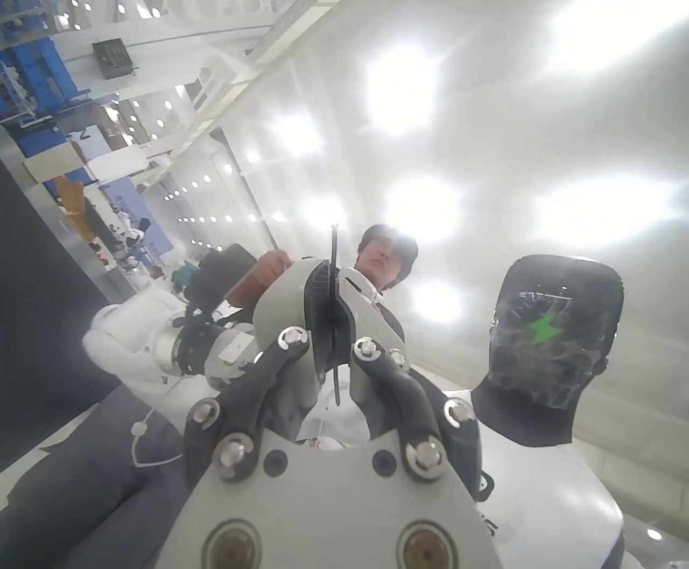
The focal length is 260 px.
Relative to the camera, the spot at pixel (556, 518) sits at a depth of 0.220 meters.
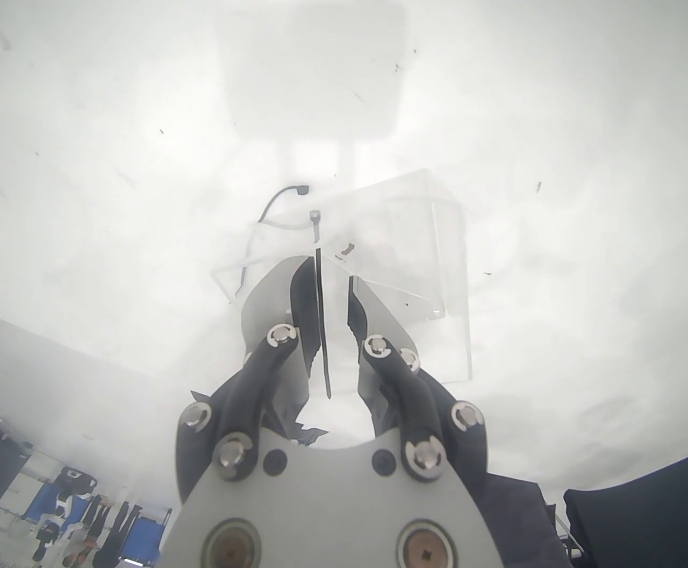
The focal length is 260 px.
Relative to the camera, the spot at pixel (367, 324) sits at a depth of 0.104 meters.
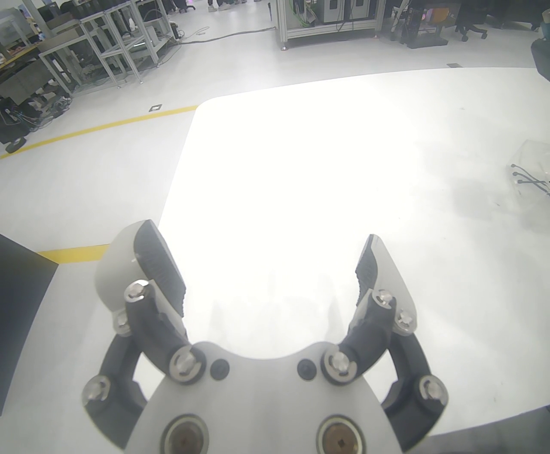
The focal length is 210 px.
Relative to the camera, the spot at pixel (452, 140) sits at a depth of 0.302 meters.
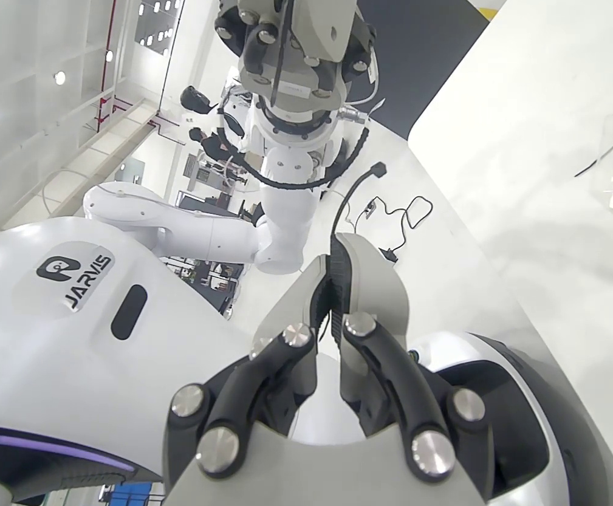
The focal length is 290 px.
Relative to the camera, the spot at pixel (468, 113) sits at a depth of 0.530 meters.
